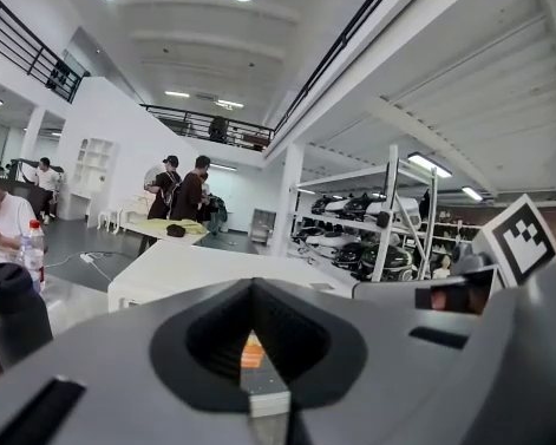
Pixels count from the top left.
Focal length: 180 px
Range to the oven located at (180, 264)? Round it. approximately 0.3 m
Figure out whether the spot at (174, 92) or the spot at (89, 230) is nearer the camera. the spot at (89, 230)
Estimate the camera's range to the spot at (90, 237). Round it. approximately 2.0 m
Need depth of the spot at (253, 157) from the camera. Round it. approximately 5.1 m
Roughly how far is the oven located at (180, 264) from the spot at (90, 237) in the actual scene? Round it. approximately 3.4 m
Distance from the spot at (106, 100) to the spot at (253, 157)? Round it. approximately 4.3 m
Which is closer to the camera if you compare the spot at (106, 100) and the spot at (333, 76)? the spot at (333, 76)
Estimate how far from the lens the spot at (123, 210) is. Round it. approximately 2.8 m
